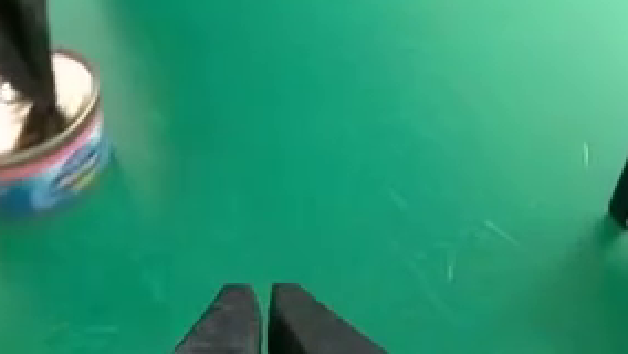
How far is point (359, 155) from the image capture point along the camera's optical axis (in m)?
0.351

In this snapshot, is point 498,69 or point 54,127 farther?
point 498,69

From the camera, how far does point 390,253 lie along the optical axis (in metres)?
0.311

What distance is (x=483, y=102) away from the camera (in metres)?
0.373

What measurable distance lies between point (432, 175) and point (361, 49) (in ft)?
0.325

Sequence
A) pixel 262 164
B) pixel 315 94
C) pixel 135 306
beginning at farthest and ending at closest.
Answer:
pixel 315 94
pixel 262 164
pixel 135 306

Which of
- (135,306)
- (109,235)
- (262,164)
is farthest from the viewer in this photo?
(262,164)

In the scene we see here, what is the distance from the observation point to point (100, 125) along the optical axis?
1.143 ft

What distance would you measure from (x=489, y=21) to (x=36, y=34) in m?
0.245

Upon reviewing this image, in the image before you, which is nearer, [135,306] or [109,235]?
[135,306]

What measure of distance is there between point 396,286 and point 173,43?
0.674ft

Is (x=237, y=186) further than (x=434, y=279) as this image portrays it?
Yes

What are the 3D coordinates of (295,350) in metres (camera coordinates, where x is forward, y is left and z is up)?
(0.086, 0.002, -0.021)

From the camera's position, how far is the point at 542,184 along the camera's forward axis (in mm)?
335

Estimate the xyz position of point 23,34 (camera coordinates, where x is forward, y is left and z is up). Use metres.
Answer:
(0.304, 0.128, 0.063)

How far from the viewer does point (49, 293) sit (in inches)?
11.75

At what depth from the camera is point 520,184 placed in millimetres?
336

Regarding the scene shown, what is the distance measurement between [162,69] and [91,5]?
8.8cm

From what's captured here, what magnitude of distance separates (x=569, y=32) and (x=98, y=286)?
0.919 ft

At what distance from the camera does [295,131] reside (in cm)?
36.4

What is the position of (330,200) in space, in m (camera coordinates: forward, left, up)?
(0.332, -0.006, -0.011)

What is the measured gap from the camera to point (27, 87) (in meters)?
0.314

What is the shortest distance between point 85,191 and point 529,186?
204 millimetres
